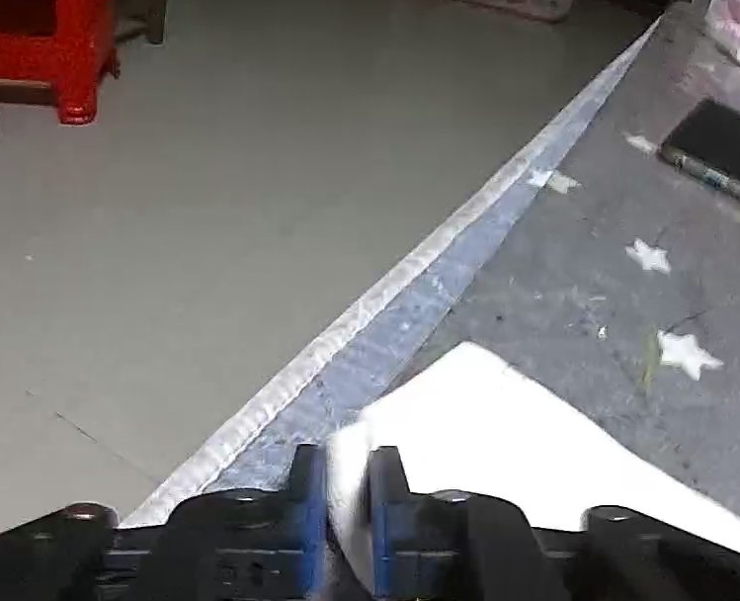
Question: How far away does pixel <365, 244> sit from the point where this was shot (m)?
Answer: 1.477 m

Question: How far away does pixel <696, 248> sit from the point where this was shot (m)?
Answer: 0.312 m

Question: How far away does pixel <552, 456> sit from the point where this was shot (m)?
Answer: 0.175 m

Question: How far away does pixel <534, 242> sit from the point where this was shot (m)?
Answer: 0.282 m

